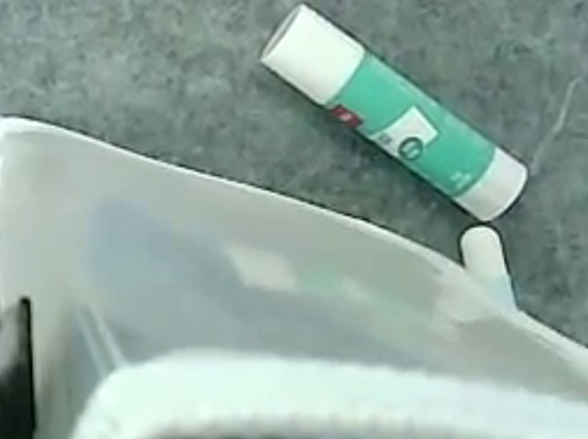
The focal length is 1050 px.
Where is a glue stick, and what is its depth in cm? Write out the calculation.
Location: (393, 114)
Opposite edges: (277, 29), (515, 203)
Size in the image = √((515 - 277)² + (203 - 29)²) = 295 px
Real size ≈ 8.1 cm
Depth = focal length · real size / size in the image = 1050 · 8.1 / 295 = 28.8 cm
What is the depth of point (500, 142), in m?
0.295
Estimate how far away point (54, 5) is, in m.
0.269
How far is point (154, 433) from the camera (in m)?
0.099
